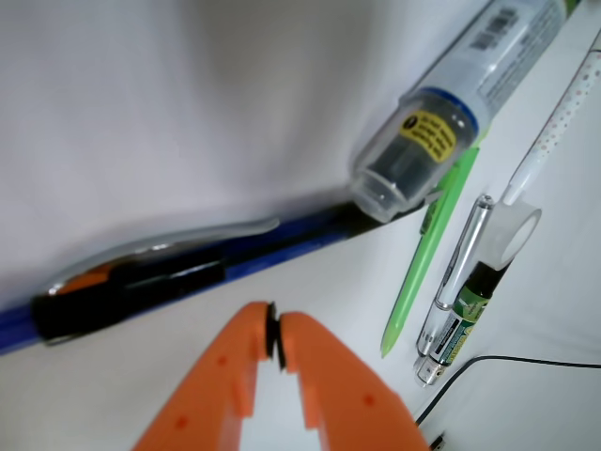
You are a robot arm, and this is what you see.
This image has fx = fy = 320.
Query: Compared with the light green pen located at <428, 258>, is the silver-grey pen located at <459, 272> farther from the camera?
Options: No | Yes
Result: Yes
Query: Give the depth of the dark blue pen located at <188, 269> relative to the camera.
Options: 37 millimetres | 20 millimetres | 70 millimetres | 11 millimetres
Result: 70 millimetres
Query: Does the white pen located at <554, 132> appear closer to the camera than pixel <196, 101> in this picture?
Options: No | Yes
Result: No
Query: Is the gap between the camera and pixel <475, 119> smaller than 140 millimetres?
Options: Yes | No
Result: Yes
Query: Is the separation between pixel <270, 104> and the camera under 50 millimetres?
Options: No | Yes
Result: No
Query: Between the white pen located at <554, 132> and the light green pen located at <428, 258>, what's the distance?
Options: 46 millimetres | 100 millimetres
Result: 100 millimetres
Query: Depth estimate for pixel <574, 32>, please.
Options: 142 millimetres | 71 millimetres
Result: 142 millimetres
